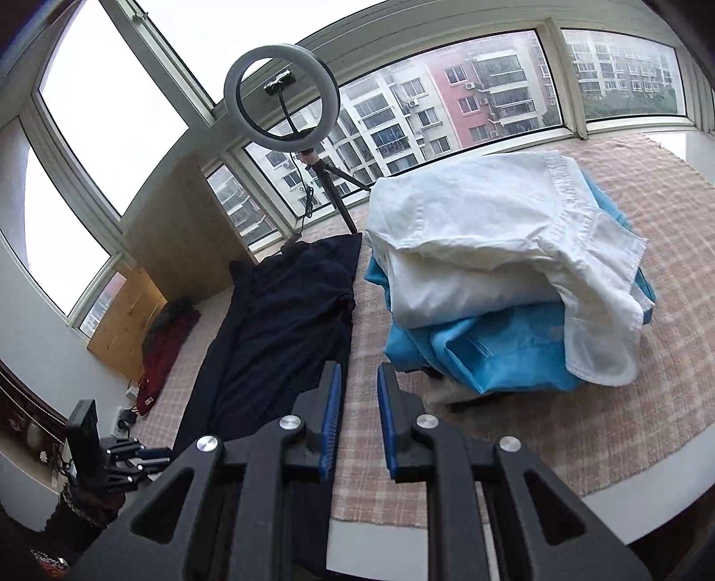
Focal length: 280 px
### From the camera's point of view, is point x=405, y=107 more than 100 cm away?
no

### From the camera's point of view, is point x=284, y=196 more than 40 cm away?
yes

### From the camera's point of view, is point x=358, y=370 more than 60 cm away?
no

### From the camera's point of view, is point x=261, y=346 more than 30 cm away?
yes

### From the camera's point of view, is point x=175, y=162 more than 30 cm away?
yes

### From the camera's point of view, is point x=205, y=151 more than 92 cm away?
no

